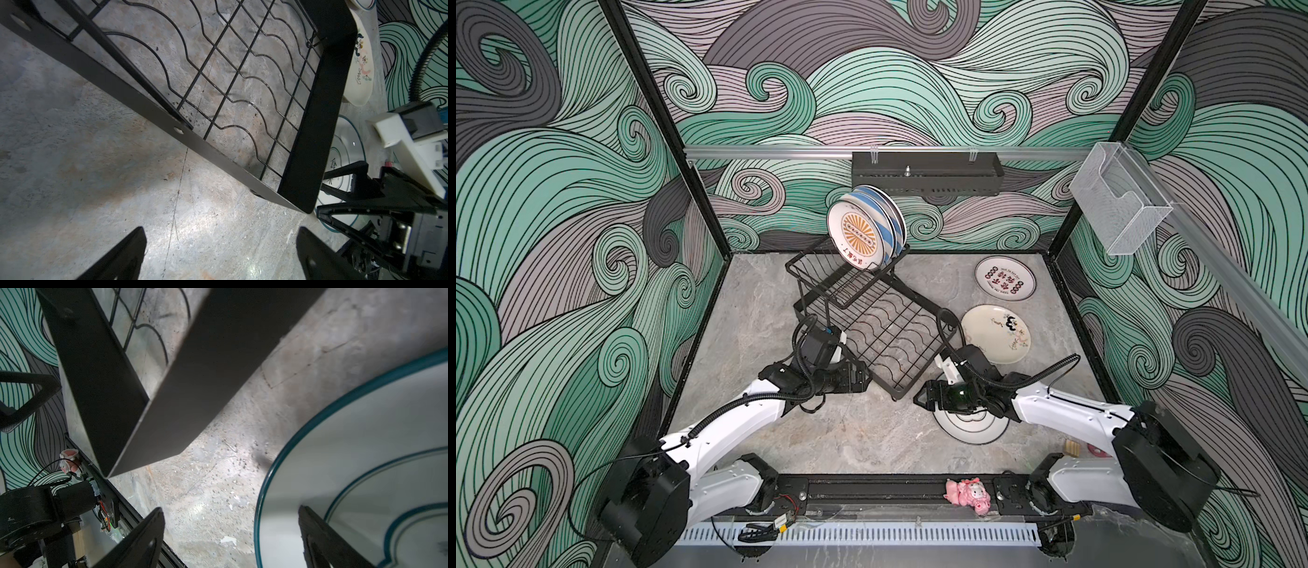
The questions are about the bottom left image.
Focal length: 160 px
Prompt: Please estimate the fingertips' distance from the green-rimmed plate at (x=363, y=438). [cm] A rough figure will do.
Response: about 8 cm

